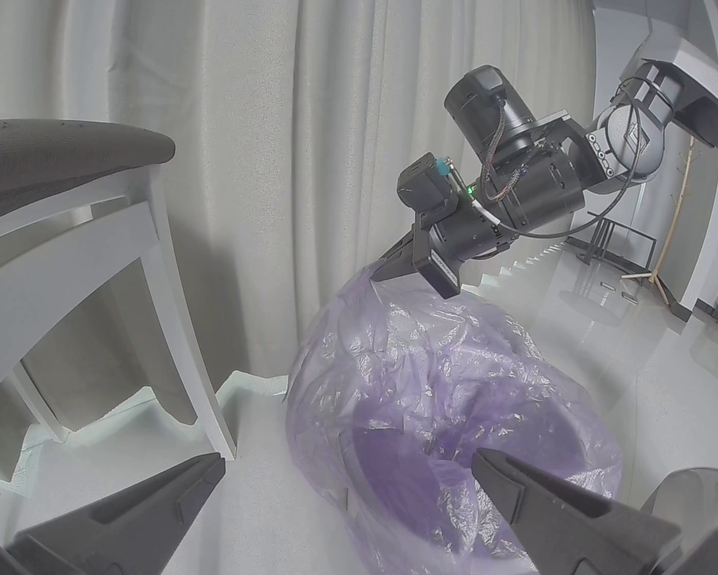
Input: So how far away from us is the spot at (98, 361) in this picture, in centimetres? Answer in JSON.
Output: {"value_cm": 33.6}
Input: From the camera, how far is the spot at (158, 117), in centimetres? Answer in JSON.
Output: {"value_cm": 25.6}
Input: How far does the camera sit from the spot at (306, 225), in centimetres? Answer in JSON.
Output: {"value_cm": 51.4}
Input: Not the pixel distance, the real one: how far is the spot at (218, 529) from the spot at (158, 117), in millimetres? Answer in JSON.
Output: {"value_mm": 556}
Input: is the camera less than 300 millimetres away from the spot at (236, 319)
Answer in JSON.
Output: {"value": false}
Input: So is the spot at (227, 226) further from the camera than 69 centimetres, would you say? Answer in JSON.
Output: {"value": false}
